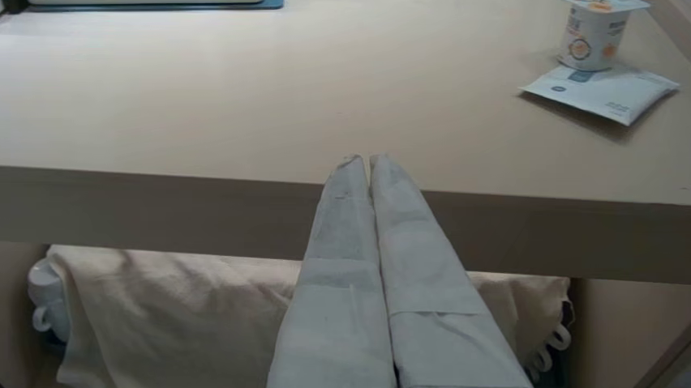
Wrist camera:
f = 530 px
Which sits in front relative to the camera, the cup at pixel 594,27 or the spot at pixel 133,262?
the cup at pixel 594,27

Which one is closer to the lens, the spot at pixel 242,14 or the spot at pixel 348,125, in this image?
the spot at pixel 348,125

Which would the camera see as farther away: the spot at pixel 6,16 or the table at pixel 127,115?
the spot at pixel 6,16

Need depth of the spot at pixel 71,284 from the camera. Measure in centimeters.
71.4 centimetres

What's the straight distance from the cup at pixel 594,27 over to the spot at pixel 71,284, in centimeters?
69.8 centimetres

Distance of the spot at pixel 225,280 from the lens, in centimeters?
72.1 centimetres

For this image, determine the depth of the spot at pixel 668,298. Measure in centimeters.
54.7 centimetres

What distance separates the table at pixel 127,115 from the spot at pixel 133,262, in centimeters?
33.5 centimetres

